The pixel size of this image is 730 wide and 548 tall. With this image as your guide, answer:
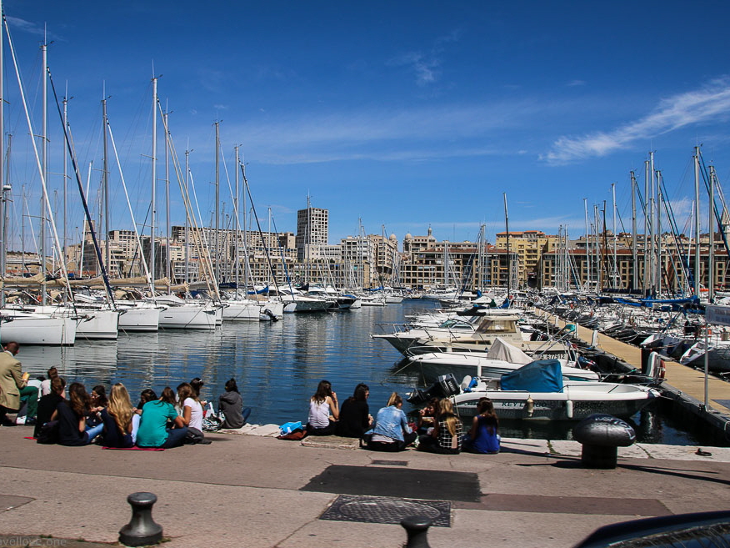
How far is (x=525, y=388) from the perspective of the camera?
18740 millimetres

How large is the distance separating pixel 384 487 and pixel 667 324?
3825cm

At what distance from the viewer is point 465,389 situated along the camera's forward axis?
1926cm

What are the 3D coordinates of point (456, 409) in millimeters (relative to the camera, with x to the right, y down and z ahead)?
(2586, 3857, 17624)

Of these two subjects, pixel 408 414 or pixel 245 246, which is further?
pixel 245 246

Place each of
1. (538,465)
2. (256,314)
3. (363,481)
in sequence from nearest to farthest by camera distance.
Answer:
1. (363,481)
2. (538,465)
3. (256,314)

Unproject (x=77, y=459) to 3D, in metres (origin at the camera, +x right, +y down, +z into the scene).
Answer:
(-4.36, 2.80, 9.30)

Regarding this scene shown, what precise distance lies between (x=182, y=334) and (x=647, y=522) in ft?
149

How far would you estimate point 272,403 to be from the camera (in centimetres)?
2190

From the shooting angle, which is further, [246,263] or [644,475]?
[246,263]

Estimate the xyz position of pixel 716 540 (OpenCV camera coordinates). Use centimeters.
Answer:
(173, 131, 309)

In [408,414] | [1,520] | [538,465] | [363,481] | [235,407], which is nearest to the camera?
[1,520]

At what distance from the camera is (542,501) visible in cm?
767

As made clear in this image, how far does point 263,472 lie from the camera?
28.9 feet

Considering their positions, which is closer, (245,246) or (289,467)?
(289,467)

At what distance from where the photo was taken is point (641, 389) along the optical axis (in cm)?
1897

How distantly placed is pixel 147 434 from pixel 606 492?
7.02 m

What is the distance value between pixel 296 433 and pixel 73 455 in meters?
3.94

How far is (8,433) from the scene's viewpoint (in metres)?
11.0

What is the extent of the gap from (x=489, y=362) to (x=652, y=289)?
135 feet

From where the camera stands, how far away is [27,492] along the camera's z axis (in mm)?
7439

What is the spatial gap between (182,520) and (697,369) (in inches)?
1049

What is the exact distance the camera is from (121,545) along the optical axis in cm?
581
